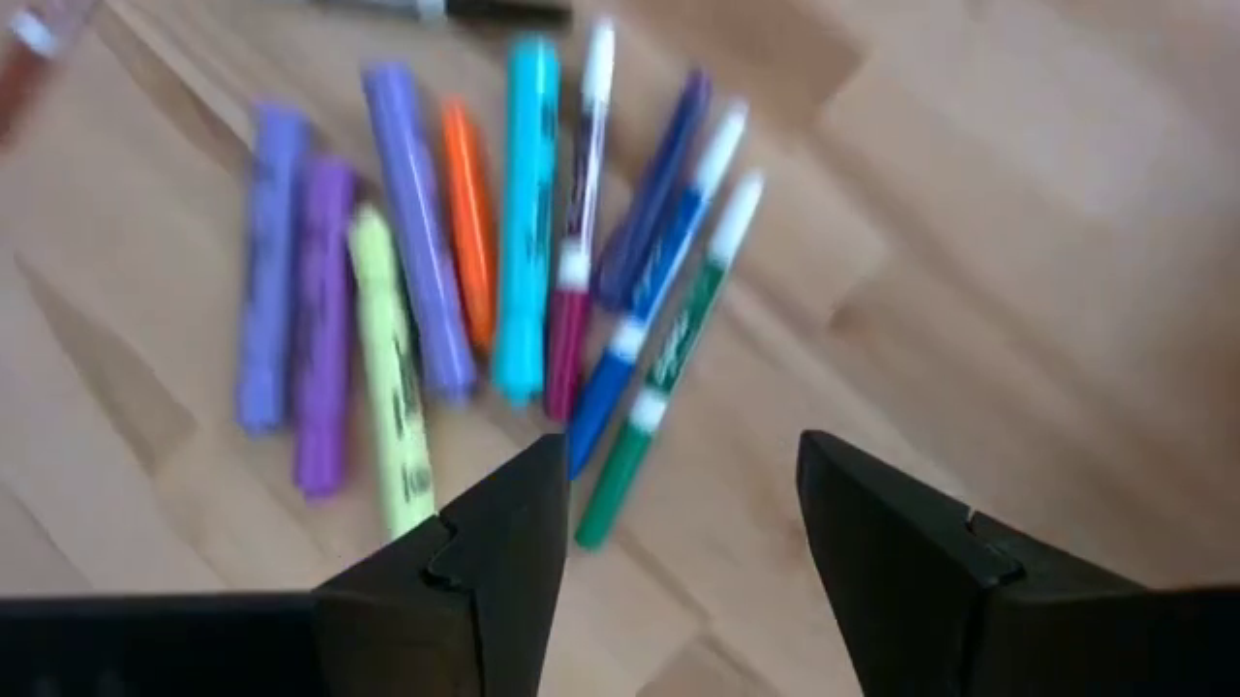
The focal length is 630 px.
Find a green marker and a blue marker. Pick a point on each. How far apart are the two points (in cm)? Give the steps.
Green marker: at (665, 374), depth: about 21.3 cm
Blue marker: at (613, 370), depth: about 21.3 cm
Difference in the image plane: about 1.8 cm
Depth difference = 21.3 - 21.3 = 0.0 cm
Distance = sqrt(difference in the image plane^2 + depth difference^2) = sqrt(1.8^2 + 0.0^2) = 1.8 cm
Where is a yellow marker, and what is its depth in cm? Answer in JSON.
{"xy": [407, 483], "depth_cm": 21.7}
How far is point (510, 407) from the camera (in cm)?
22.8
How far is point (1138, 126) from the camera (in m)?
0.196
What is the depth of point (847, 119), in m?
0.210
